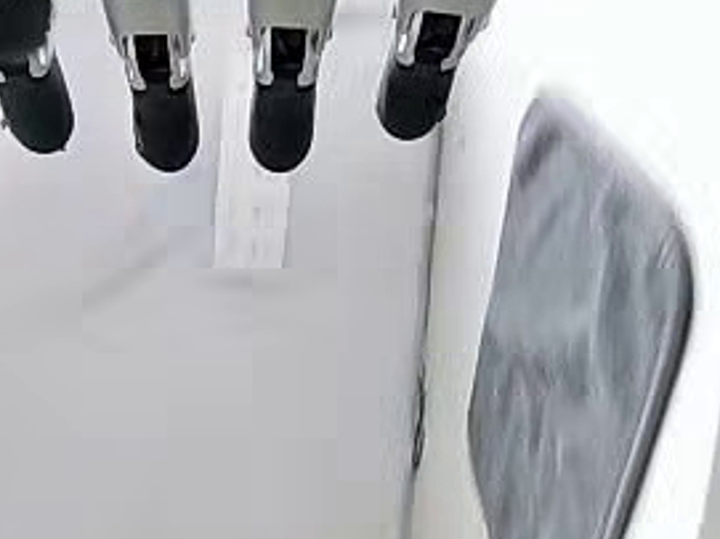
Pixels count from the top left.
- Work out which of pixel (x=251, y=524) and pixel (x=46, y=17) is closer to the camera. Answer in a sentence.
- Of pixel (x=251, y=524) and pixel (x=46, y=17), the shallower in depth is pixel (x=46, y=17).
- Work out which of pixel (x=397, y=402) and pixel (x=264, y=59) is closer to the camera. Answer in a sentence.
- Of pixel (x=397, y=402) and pixel (x=264, y=59), the shallower in depth is pixel (x=264, y=59).
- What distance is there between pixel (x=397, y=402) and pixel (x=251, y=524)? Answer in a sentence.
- As the crow flies, pixel (x=397, y=402) to pixel (x=251, y=524) is 22.1 centimetres.
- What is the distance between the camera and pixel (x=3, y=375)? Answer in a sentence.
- In camera coordinates, pixel (x=3, y=375) has a depth of 86.1 centimetres.
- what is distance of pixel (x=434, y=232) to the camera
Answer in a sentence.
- Pixel (x=434, y=232) appears at a camera distance of 85.8 centimetres.
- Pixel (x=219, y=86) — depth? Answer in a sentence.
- The distance from the camera to pixel (x=219, y=86) comes out to 80.5 centimetres.
